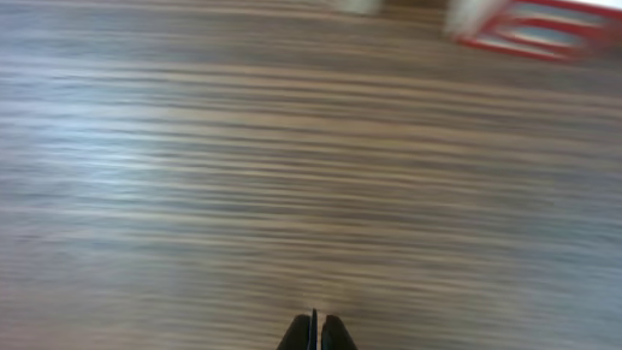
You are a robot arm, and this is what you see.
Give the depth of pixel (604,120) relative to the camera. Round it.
10 cm
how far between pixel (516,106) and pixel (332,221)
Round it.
6 cm
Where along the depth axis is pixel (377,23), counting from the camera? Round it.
11 cm
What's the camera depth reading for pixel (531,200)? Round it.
11 cm
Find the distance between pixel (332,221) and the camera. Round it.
11 cm
